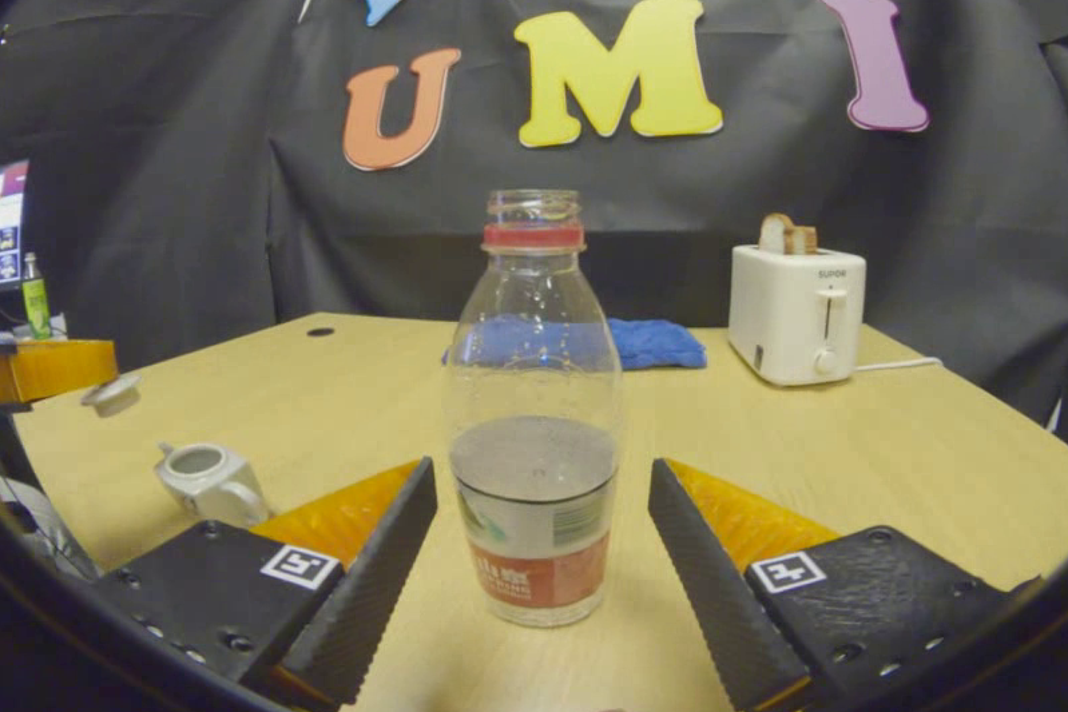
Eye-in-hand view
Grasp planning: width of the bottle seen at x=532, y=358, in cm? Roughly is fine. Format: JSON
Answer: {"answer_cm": 6}
